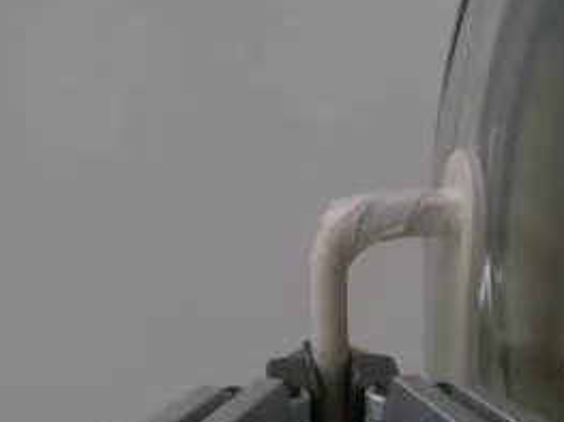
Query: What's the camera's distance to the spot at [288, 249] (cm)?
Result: 50.5 cm.
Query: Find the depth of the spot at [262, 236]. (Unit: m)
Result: Approximately 0.506 m.
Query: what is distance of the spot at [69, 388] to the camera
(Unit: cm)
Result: Its depth is about 49.4 cm.
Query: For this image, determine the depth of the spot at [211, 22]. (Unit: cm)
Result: Roughly 52.0 cm from the viewpoint.
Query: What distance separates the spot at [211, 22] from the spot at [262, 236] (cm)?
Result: approx 16.3 cm
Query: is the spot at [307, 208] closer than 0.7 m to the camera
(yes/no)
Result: Yes.
